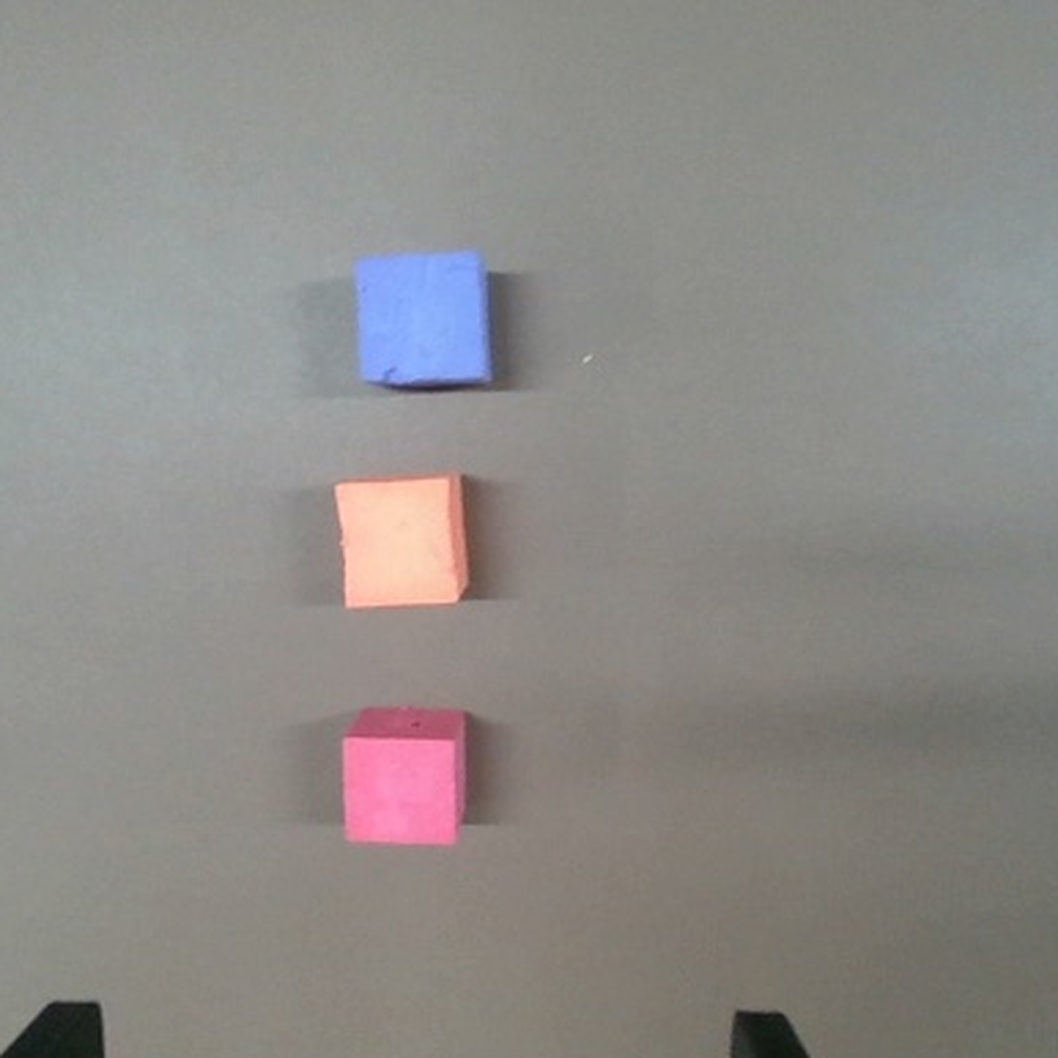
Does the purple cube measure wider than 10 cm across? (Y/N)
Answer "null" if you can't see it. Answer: N
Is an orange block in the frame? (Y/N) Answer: Y
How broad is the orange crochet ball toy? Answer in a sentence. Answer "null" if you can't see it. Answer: null
